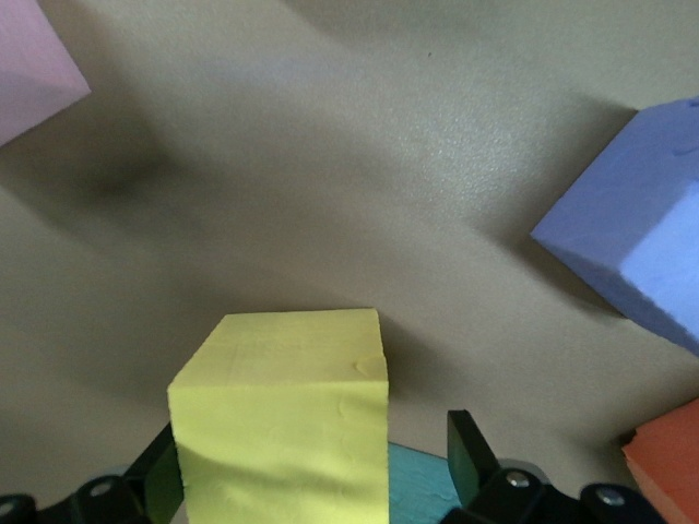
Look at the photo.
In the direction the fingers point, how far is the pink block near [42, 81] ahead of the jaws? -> 0.6 cm
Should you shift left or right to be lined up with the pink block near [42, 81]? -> Left
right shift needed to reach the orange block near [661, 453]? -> Yes
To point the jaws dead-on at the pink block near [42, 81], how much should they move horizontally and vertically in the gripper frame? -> Left 10.3 cm and up 12.7 cm
